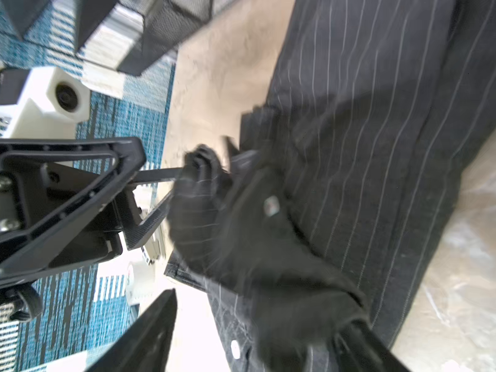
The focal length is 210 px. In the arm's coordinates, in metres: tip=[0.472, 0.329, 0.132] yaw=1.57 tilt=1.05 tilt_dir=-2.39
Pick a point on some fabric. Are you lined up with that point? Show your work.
Fabric: at (397, 79)
Going straight down, the gripper lands at: (352, 272)
Error right in the picture ~ 0.053 m
Error up in the picture ~ 0.117 m
Picture right, in the arm's axes = (cos(yaw), sin(yaw)) = (cos(1.57), sin(1.57)) = (0.001, 1.000)
Picture up, in the arm's axes = (-sin(yaw), cos(yaw)) = (-1.000, 0.001)
Move = error right * picture right + error up * picture up = 0.053 * (0.001, 1.000) + 0.117 * (-1.000, 0.001) = (-0.117, 0.053) m
Target = tip + move = (0.472, 0.329) + (-0.117, 0.053) = (0.355, 0.382) m
Distance to move = sqrt((-0.117)**2 + 0.053**2) = 0.128 m
Lined up (within 0.02 m)? 0.128 >= 0.02, so no
